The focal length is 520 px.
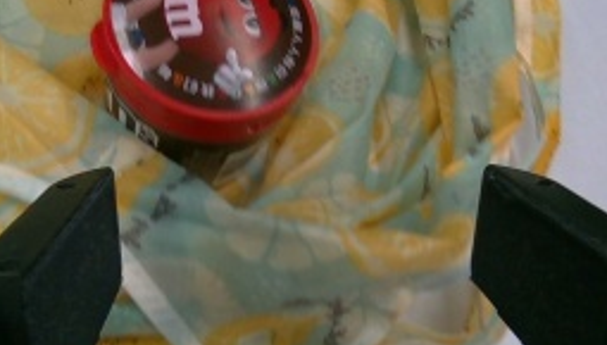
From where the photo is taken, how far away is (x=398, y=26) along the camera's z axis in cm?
25.3

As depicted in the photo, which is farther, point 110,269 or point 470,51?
point 470,51

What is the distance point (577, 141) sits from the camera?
0.29 meters

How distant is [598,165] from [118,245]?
272 mm

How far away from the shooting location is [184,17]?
142 millimetres

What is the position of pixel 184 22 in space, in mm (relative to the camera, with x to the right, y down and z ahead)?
(-33, -42, 141)

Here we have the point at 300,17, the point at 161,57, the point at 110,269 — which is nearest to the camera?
the point at 110,269

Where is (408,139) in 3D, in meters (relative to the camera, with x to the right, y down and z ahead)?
(0.046, -0.015, 0.234)

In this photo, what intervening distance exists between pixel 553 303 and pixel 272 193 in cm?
11.8

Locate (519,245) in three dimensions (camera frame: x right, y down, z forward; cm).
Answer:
(3.5, 1.2, 8.8)

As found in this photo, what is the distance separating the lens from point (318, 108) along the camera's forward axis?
203mm

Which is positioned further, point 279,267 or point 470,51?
point 470,51

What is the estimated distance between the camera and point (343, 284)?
0.15 meters

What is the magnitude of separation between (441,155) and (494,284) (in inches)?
4.70

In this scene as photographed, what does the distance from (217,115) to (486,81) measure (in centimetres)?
11.5

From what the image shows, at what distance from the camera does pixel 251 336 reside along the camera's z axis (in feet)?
0.53

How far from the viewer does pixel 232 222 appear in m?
0.14

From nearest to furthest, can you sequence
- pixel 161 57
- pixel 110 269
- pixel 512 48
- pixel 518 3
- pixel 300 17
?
1. pixel 110 269
2. pixel 161 57
3. pixel 300 17
4. pixel 512 48
5. pixel 518 3

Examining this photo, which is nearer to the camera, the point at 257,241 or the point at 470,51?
the point at 257,241

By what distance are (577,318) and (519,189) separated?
0.02 metres

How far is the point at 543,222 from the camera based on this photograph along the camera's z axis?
8.2 centimetres

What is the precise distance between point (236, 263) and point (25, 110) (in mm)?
76

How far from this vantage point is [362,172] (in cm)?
20.2
